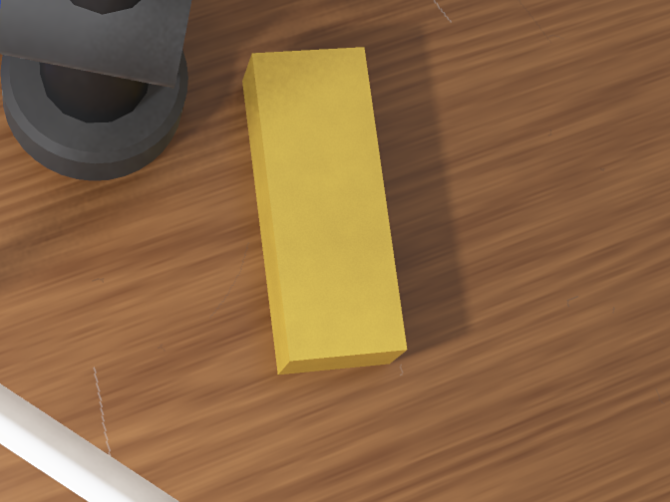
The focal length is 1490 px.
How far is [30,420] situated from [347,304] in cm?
43.2

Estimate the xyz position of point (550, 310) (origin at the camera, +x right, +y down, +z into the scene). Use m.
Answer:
(0.105, 0.029, 0.730)

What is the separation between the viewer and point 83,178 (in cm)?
69.8

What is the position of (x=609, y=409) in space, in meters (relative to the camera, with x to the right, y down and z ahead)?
(0.133, 0.077, 0.723)

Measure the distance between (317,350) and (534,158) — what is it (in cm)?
16.3

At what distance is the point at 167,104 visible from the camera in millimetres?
684

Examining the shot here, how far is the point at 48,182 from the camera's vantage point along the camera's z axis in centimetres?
70.0

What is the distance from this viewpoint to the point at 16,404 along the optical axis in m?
0.247

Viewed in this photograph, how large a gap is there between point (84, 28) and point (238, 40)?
0.173m

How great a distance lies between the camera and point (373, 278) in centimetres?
67.9

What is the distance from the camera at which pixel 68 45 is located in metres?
0.576

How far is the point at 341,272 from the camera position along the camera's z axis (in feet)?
2.223

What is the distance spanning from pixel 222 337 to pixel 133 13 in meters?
0.185

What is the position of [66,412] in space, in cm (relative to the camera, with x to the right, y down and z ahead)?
(-12.2, 7.3, 67.5)

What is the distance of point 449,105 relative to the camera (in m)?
0.748

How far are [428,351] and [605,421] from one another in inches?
3.66

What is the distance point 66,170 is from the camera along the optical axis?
690mm
